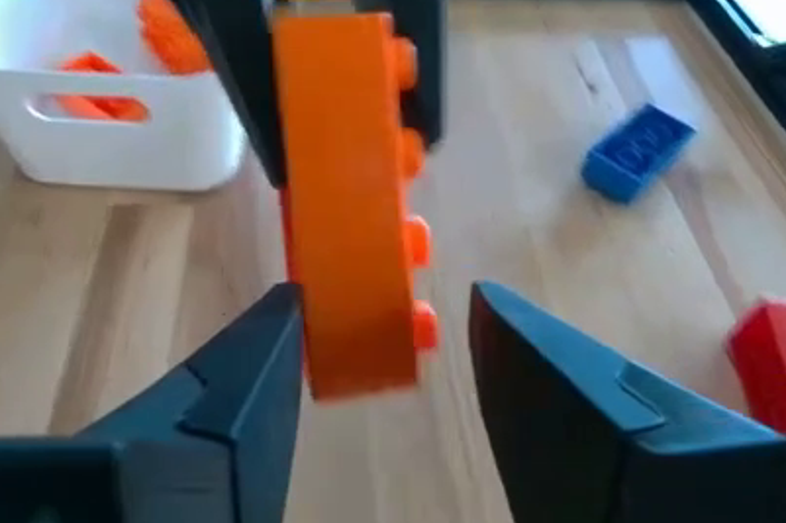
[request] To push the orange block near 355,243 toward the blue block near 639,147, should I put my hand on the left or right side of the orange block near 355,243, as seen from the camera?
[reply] left
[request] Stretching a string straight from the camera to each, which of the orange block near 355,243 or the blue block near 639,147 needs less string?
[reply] the orange block
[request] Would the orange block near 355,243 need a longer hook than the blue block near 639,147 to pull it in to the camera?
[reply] no
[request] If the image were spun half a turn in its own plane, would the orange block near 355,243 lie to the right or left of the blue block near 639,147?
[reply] right
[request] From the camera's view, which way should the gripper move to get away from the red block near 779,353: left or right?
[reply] left
